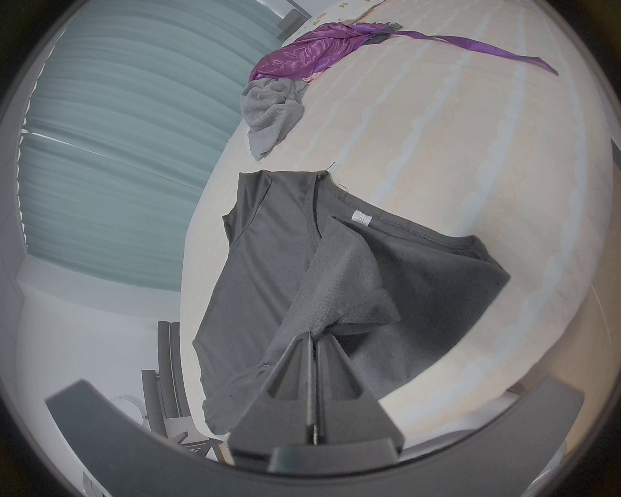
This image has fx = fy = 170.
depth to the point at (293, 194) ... 0.216m.
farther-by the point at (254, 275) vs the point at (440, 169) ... 0.144m.
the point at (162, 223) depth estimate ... 1.409m.
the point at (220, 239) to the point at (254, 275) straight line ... 0.252m.
